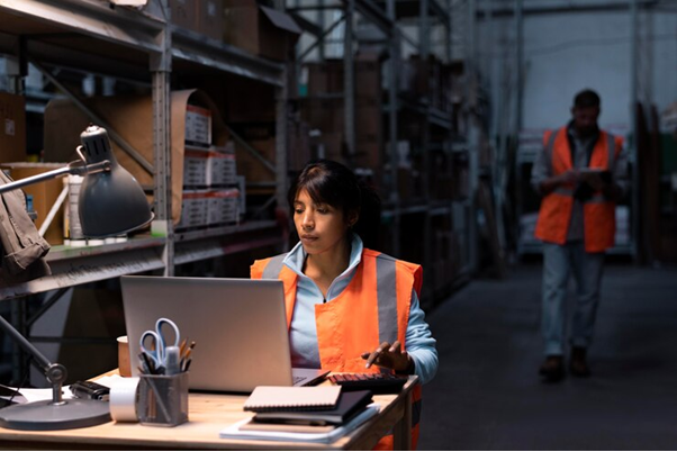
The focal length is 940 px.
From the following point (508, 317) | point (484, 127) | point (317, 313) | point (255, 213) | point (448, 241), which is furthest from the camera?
point (484, 127)

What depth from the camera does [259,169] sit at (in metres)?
5.16

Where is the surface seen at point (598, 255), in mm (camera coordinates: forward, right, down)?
(5664, 1571, 180)

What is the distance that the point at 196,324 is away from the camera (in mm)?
2064

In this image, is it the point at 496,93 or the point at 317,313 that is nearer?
the point at 317,313

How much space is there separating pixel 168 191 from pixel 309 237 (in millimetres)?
1407

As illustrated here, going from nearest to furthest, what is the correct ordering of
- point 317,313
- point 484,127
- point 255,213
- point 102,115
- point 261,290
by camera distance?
point 261,290
point 317,313
point 102,115
point 255,213
point 484,127

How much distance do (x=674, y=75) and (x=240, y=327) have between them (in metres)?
12.5

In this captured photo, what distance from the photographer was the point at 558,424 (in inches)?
180

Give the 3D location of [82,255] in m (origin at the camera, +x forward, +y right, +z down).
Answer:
(3.16, -0.86, 0.10)

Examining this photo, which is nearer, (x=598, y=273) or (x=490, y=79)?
(x=598, y=273)

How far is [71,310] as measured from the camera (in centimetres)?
418

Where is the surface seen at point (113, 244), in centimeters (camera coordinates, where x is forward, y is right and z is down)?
(334, -80, 7)

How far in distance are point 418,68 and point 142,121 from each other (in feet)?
16.7

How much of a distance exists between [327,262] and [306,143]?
9.31ft

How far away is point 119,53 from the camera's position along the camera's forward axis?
4148 millimetres

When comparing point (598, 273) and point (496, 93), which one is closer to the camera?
point (598, 273)

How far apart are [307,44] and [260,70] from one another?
19.8 ft

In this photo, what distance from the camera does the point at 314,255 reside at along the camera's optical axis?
264cm

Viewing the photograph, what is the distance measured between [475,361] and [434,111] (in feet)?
11.6

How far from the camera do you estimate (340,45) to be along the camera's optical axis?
426 inches

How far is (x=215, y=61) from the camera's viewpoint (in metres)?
4.24

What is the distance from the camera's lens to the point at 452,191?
1009 centimetres
